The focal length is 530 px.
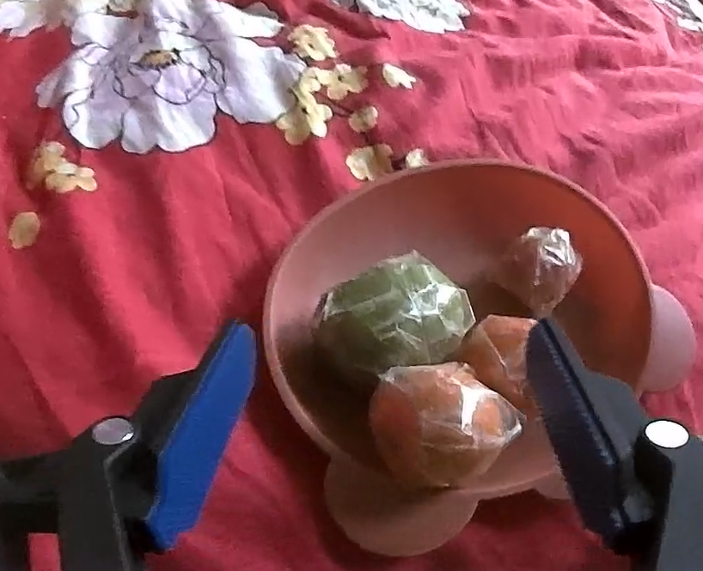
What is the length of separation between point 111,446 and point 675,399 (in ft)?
0.675

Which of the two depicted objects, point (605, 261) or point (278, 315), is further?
point (605, 261)

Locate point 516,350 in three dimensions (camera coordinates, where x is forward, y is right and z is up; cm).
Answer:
(17.0, 5.4, -2.3)

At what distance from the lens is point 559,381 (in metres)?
0.096

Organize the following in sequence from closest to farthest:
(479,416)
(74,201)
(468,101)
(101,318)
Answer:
(479,416)
(101,318)
(74,201)
(468,101)

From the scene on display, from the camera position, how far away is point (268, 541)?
0.491 feet

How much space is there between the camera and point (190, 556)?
141mm

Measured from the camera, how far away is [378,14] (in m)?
0.303

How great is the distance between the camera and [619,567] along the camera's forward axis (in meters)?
0.157

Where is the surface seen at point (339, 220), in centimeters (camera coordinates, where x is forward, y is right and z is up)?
(20.6, -0.5, 2.6)

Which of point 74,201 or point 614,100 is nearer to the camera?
point 74,201

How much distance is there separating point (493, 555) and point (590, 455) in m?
0.100

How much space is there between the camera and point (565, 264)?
20.1 centimetres

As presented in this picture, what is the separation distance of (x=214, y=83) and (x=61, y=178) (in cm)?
9.7

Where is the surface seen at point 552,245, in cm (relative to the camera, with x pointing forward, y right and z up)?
(20.3, 8.1, 1.5)

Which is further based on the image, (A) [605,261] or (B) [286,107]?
(B) [286,107]

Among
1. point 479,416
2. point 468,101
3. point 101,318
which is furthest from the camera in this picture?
point 468,101

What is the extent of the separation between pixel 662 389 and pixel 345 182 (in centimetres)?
16.0

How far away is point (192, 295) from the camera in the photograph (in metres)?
0.190

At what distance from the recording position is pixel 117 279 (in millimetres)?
182

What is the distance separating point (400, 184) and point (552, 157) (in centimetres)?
9.9

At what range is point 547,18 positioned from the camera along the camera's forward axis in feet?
1.170

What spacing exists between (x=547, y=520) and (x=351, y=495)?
7.0 centimetres
